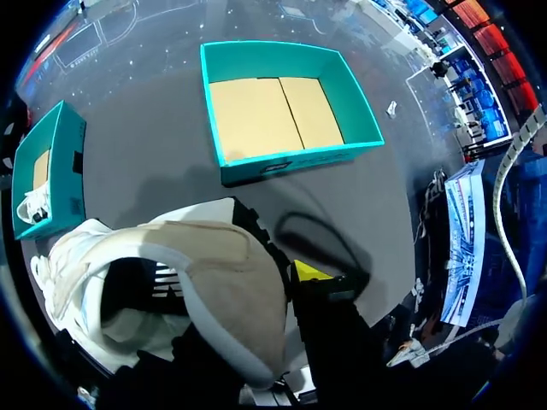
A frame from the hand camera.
Operator: distance camera the point at (373, 295)
In centimetres, please. No need to be exact.
Robot: 48
Operator: What distance separates the point at (400, 164) from the point at (367, 112) in centimetres? No need to be exact.
Robot: 185
Operator: How far do you reckon the point at (373, 295) is from the point at (212, 81) in centimetres? No need to be exact.
Robot: 81
Operator: So how far away from us is the point at (367, 112) in this picture in centimetres? No need to be exact.
Robot: 38
